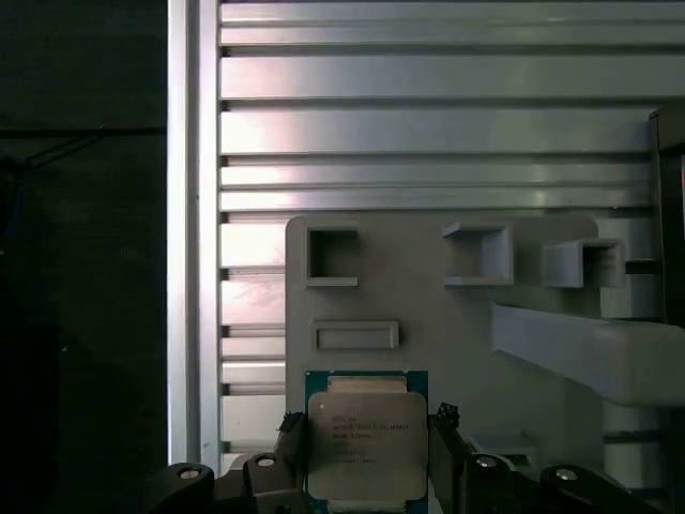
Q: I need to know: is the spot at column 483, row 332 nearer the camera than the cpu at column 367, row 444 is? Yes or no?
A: no
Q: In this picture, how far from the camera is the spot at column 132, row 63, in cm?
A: 115.1 centimeters or so.
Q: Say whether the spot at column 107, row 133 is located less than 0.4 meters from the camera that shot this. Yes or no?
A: no
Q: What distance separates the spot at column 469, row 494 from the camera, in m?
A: The camera is 0.097 meters from the spot at column 469, row 494.
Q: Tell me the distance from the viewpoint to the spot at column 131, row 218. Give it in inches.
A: I'd estimate 44.7 inches.
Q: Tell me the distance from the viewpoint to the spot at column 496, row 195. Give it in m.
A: 0.299 meters or so.
